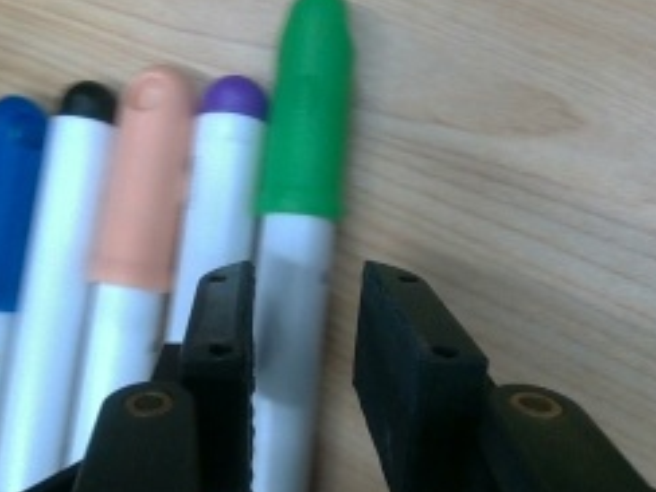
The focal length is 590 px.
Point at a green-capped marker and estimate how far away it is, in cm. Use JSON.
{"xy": [305, 98], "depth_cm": 11.3}
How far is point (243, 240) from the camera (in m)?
0.12
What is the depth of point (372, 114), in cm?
12.5
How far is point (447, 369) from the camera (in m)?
0.07
